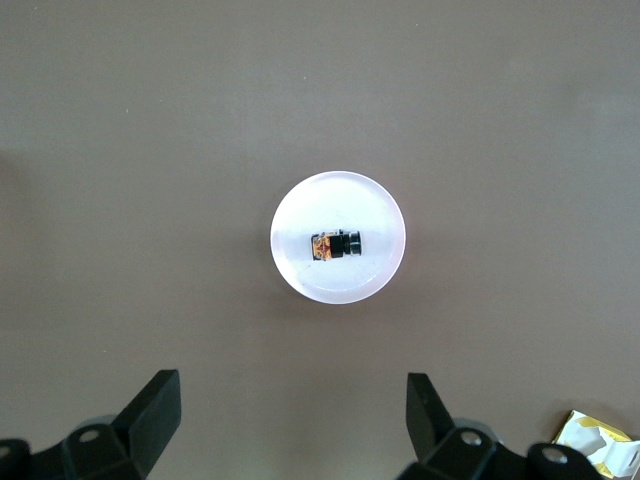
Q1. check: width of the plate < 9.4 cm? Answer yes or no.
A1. no

